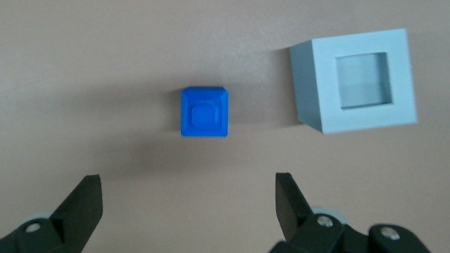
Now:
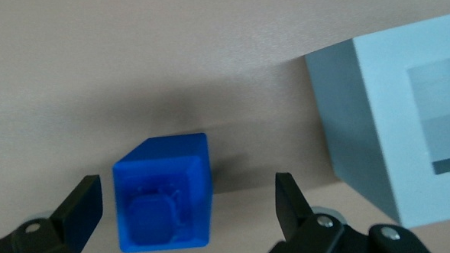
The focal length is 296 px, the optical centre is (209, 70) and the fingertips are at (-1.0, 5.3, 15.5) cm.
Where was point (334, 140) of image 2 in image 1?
[299, 97]
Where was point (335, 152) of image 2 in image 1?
[299, 105]
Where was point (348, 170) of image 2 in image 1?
[304, 113]
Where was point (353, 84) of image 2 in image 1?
[309, 64]
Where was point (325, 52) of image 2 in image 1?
[299, 46]
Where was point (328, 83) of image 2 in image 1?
[299, 63]
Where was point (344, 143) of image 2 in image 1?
[303, 99]
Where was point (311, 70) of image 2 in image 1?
[291, 56]
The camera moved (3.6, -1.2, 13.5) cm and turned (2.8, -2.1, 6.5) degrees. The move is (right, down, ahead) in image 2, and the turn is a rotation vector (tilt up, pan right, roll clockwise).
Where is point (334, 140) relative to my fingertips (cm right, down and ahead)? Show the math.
Same point in image 1: (299, 97)
Lens distortion: small
Corrected for the turn = (299, 97) rotated by (-2.8, 2.1, -6.5) degrees = (315, 101)
Disparity in y = 101 - 140 = -39 px
Pixels from centre = 101 - 70 = 31 px
Depth = (focal length · move down - pixels from centre · move ahead) / disparity = (296 · (-1.2) - 31 · 13.5) / (-39) = (-355.2 - 418.5) / (-39) = -773.7 / (-39) = 19.8 cm
Right of the camera = (x - centre x) · depth / focal length = (334 - 209) · 19.8 / 296 = 8.4 cm
Down from the camera = (y - centre y) · depth / focal length = (140 - 70) · 19.8 / 296 = 4.7 cm
From the fingertips = (right, down, depth) - fingertips = (8.4, 4.7, 19.8) - (-1.0, 5.3, 15.5) = (9.4, -0.6, 4.3) cm
Between the fingers? no
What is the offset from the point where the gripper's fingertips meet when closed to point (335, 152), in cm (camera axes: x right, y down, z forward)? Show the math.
Same point in image 1: (299, 105)
Lens distortion: small
Corrected for the turn = (299, 105) rotated by (-2.8, 2.1, -6.5) degrees = (316, 109)
Disparity in y = 109 - 152 = -43 px
Pixels from centre = 109 - 70 = 39 px
Depth = (focal length · move down - pixels from centre · move ahead) / disparity = (296 · (-1.2) - 39 · 13.5) / (-43) = (-355.2 - 526.5) / (-43) = -881.7 / (-43) = 20.5 cm
Right of the camera = (x - centre x) · depth / focal length = (335 - 209) · 20.5 / 296 = 8.7 cm
Down from the camera = (y - centre y) · depth / focal length = (152 - 70) · 20.5 / 296 = 5.7 cm
From the fingertips = (right, down, depth) - fingertips = (8.7, 5.7, 20.5) - (-1.0, 5.3, 15.5) = (9.7, 0.4, 5.0) cm
Between the fingers? no
